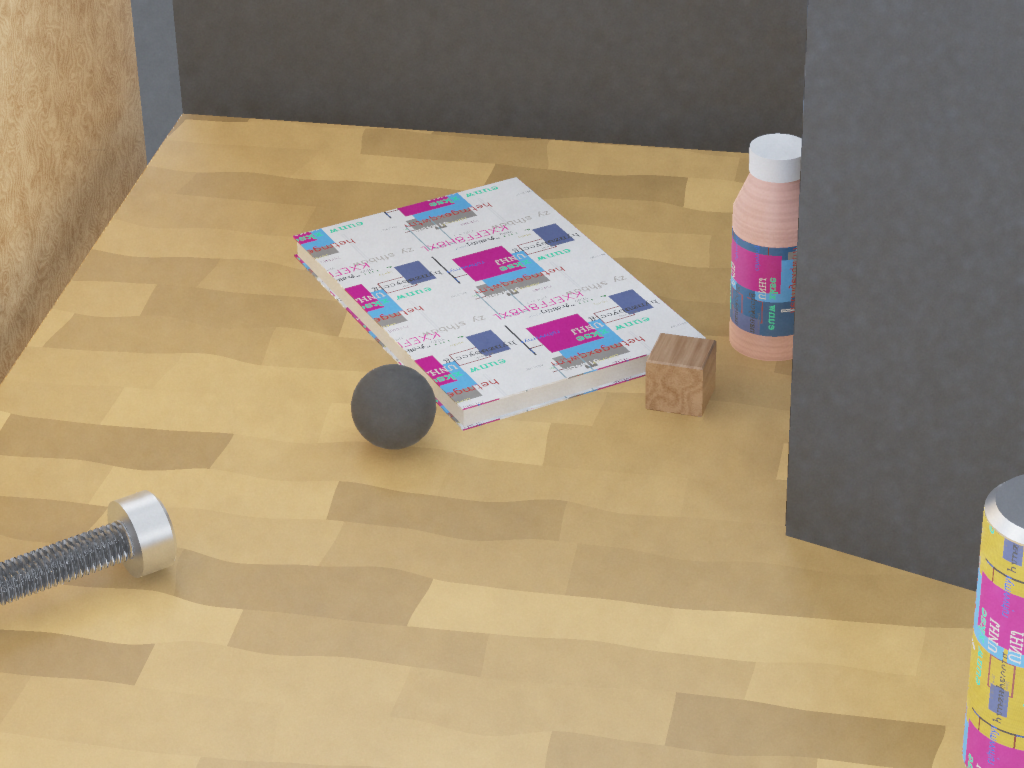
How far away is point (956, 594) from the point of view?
123.5 centimetres

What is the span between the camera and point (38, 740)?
1.16 metres

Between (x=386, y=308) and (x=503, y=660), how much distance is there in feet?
0.98

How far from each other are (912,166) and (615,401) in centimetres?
28.4

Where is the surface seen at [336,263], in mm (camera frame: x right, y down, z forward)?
(-97, -67, 1485)

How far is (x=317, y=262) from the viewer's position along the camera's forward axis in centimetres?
148.9

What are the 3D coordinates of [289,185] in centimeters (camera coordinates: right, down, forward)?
(-13.2, -11.8, 159.4)

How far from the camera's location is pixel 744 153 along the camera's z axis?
1.62 metres

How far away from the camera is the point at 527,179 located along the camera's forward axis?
1595mm

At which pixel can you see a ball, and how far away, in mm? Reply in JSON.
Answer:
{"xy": [393, 406], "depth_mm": 1321}

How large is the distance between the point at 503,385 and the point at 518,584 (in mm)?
155

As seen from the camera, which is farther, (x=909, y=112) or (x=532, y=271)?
(x=532, y=271)

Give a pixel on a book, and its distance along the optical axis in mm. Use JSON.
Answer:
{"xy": [491, 300], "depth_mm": 1447}

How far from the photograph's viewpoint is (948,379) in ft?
3.90

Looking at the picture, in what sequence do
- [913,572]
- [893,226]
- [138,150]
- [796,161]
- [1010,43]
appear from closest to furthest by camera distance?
[1010,43]
[893,226]
[913,572]
[796,161]
[138,150]

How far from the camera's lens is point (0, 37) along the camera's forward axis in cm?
145.0

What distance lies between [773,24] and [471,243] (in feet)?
0.82

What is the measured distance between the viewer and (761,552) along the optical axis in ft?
4.16

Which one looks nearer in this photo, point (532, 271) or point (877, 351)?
point (877, 351)
